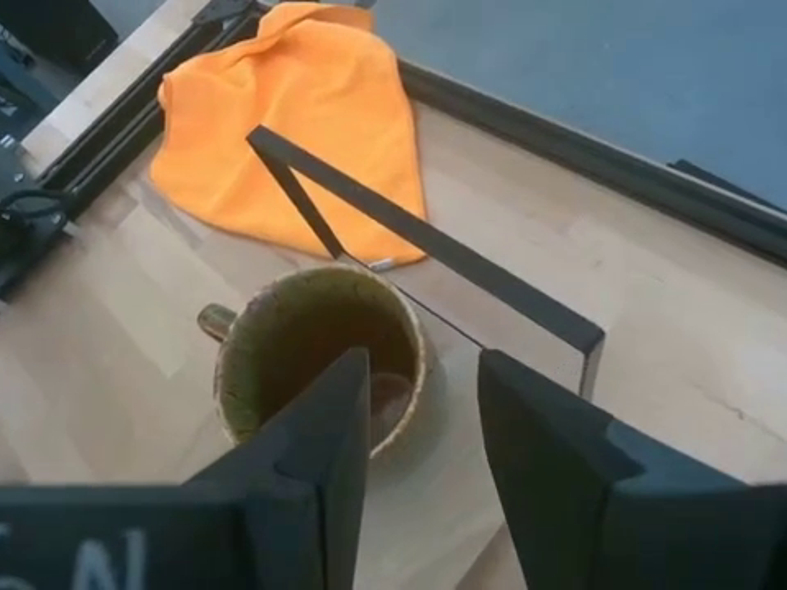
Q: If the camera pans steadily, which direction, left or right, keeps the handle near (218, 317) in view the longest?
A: left
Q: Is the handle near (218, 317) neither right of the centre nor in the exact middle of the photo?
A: yes
